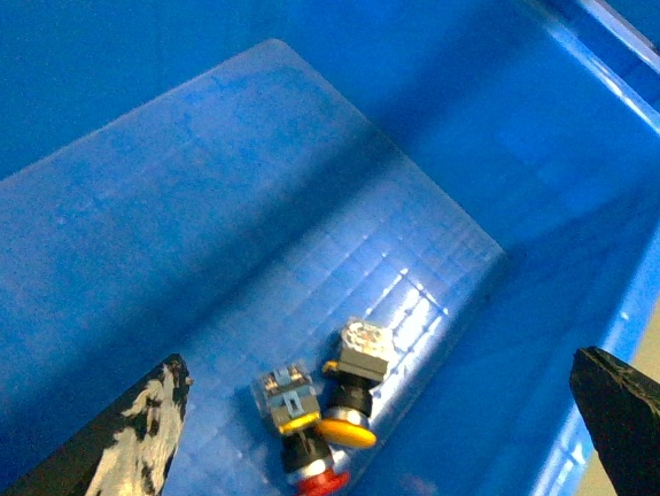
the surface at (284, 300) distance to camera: 0.329 metres
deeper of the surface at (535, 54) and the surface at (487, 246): the surface at (487, 246)
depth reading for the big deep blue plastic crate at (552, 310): 0.256 metres
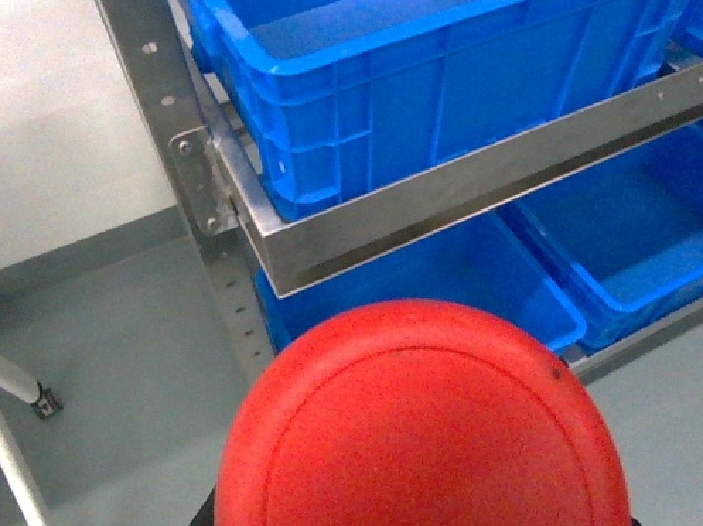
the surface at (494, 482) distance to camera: 0.074 metres
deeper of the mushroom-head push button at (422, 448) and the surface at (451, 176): the surface at (451, 176)
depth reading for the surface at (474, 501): 0.073 metres
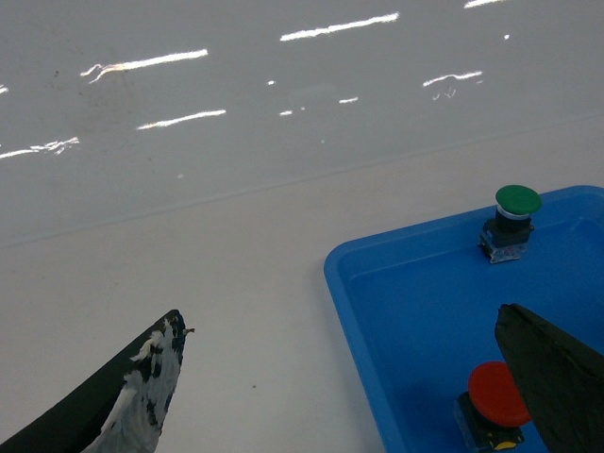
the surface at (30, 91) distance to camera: 0.438 metres
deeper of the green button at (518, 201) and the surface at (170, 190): the surface at (170, 190)
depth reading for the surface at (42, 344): 0.376 metres
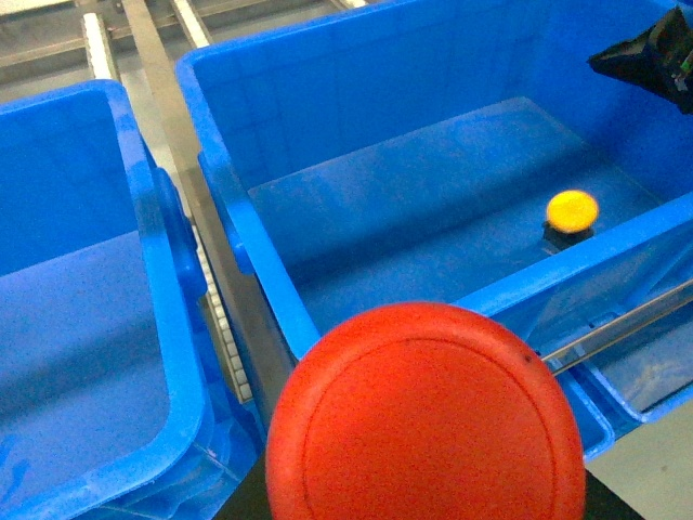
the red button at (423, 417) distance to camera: 0.069 metres
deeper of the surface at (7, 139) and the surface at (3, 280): the surface at (3, 280)
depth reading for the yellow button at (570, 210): 0.409 metres
